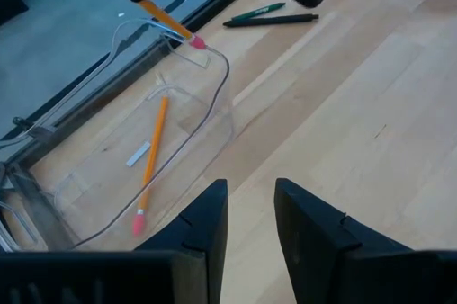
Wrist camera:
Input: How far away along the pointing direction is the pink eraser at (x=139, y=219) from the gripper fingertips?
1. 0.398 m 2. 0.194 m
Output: 2. 0.194 m
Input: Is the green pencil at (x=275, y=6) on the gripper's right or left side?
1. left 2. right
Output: 2. right
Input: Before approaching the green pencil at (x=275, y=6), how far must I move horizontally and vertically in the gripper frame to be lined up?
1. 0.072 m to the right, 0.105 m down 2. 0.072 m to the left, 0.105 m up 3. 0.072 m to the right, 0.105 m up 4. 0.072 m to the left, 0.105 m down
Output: 3. 0.072 m to the right, 0.105 m up
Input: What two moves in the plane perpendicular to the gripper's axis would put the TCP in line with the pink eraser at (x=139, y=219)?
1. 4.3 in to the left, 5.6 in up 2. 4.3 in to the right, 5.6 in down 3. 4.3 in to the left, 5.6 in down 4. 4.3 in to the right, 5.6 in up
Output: 3. 4.3 in to the left, 5.6 in down
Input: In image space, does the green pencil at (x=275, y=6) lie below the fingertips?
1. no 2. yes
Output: 1. no
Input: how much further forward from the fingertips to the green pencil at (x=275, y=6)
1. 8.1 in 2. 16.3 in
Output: 2. 16.3 in
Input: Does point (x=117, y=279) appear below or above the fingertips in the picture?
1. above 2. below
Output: 2. below
